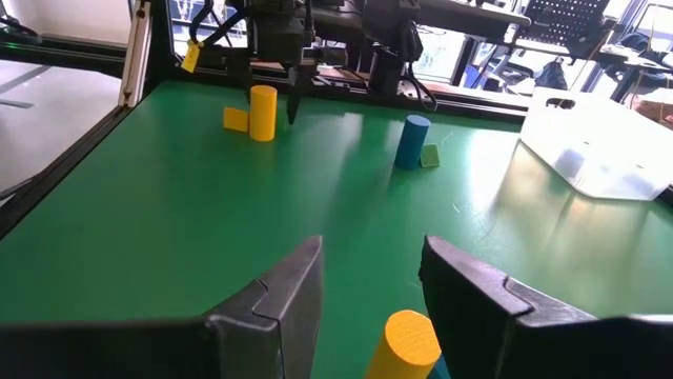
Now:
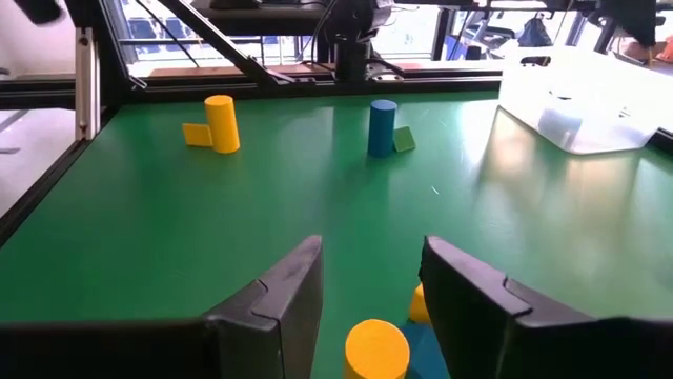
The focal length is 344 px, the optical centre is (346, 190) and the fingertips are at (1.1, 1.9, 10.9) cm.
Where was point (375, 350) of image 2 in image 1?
[411, 335]
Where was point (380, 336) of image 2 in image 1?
[414, 324]
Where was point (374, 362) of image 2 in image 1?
[410, 346]
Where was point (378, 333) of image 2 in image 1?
[413, 321]
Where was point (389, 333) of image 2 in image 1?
[422, 322]
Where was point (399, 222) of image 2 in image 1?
[418, 232]
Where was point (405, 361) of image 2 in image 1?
[436, 349]
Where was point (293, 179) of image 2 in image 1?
[318, 177]
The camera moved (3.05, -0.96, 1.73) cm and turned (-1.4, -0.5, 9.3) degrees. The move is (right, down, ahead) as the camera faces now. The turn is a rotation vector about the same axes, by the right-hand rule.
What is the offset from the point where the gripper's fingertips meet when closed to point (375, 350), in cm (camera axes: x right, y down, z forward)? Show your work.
Same point in image 1: (411, 335)
Lens distortion: small
Without the rotation = (411, 335) rotated by (1.4, 0.5, -9.3) degrees = (435, 313)
Parallax in x = 435 − 375 = 60 px
Pixels from centre = 435 − 346 = 89 px
Depth = (focal length × move right − pixels from centre × move ahead) / parallax = (344 × 3.05 − 89 × 1.73) / 60 = (1049.2 − 153.97) / 60 = 895.23 / 60 = 14.9 cm
Right of the camera = (x − centre x) × depth / focal length = (375 − 346) × 14.9 / 344 = 1.3 cm
Down from the camera = (y − centre y) × depth / focal length = (350 − 190) × 14.9 / 344 = 6.9 cm
From the fingertips = (right, down, depth) − fingertips = (1.3, 6.9, 14.9) − (1.1, 1.9, 10.9) = (0.2, 5.0, 4.0) cm
Would the fingertips close on that exact spot? no
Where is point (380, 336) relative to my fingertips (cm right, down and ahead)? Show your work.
Same point in image 1: (414, 324)
Lens distortion: small
Without the rotation = (414, 324) rotated by (1.4, 0.5, -9.3) degrees = (436, 302)
Parallax in x = 436 − 380 = 56 px
Pixels from centre = 436 − 346 = 90 px
Depth = (focal length × move right − pixels from centre × move ahead) / parallax = (344 × 3.05 − 90 × 1.73) / 56 = (1049.2 − 155.7) / 56 = 893.5 / 56 = 16.0 cm
Right of the camera = (x − centre x) × depth / focal length = (380 − 346) × 16.0 / 344 = 1.6 cm
Down from the camera = (y − centre y) × depth / focal length = (336 − 190) × 16.0 / 344 = 6.8 cm
From the fingertips = (right, down, depth) − fingertips = (1.6, 6.8, 16.0) − (1.1, 1.9, 10.9) = (0.5, 4.9, 5.1) cm
Would the fingertips close on that exact spot? no
